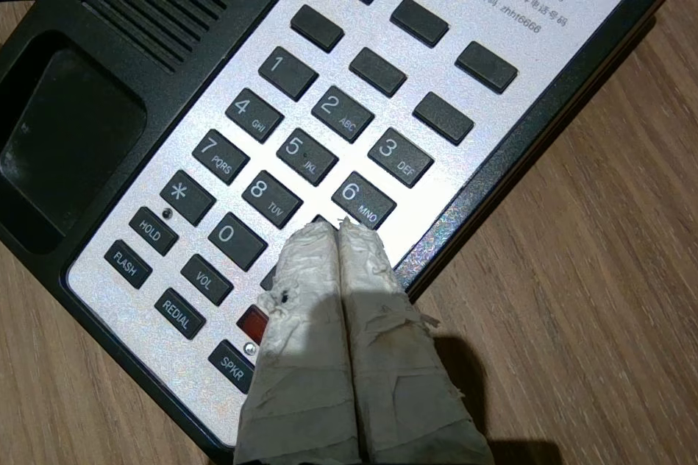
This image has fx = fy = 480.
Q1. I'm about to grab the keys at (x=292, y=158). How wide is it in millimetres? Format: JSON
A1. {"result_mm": 10}

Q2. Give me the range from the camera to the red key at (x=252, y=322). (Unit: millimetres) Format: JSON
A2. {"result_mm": 133}

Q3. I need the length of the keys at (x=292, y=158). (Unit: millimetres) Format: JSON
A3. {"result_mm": 15}

